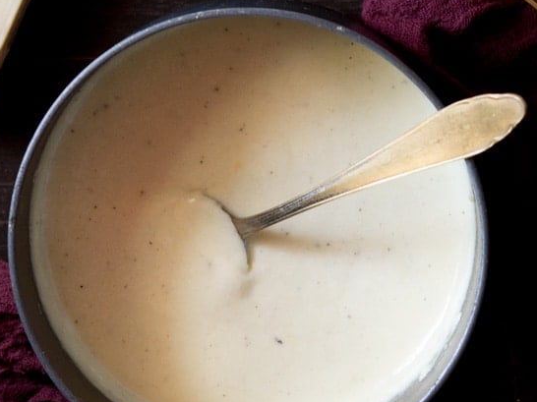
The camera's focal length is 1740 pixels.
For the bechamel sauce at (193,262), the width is 0.156 metres.
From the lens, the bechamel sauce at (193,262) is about 0.623 metres away.
